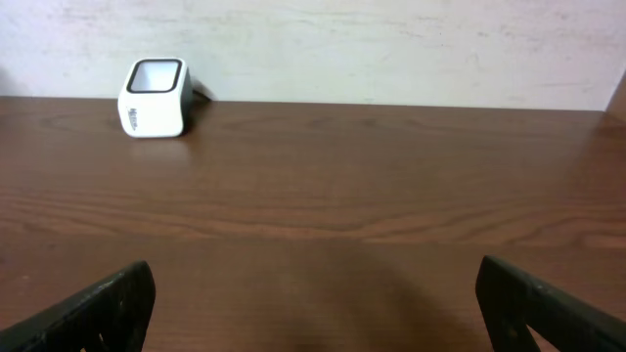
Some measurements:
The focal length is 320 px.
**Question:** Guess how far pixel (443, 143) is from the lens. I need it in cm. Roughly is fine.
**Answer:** 47 centimeters

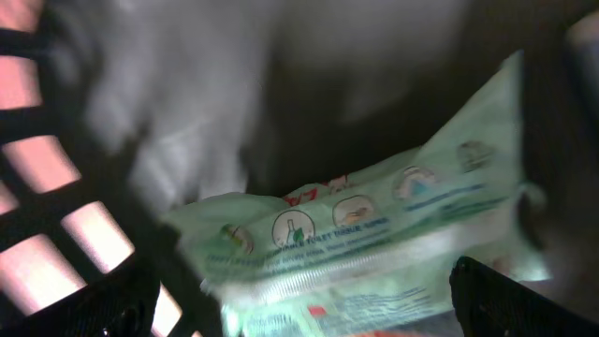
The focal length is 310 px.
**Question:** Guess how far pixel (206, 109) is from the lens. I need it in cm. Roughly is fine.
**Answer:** 12 centimeters

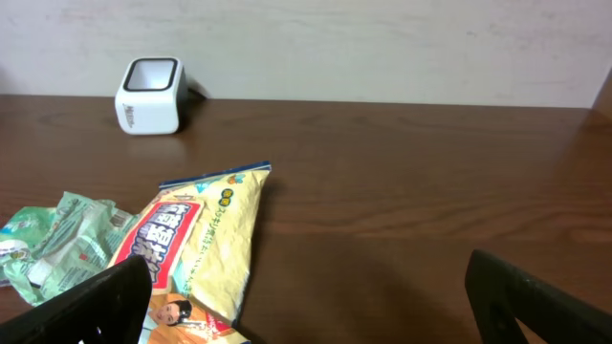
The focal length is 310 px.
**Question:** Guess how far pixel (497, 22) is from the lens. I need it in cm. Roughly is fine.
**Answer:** 51 centimeters

